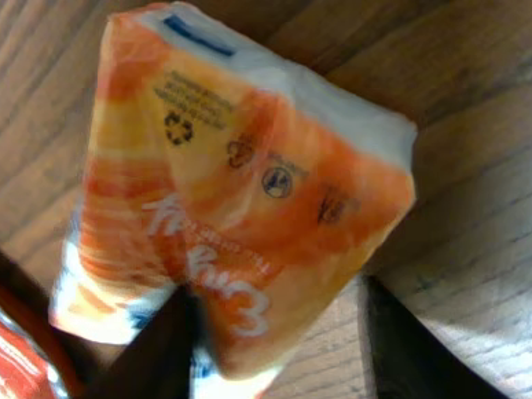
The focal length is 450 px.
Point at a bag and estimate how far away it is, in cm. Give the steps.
Pixel: (248, 200)
Edge pixels: (88, 150), (344, 284)
Size in pixels = sqrt((344 - 88)^2 + (284 - 150)^2) = 289 px
Real size: about 5.0 cm
Depth = focal length * real size / size in pixels = 450 * 5.0 / 289 = 7.8 cm
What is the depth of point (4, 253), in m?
0.144
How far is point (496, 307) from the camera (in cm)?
8.7
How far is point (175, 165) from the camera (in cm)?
7.5
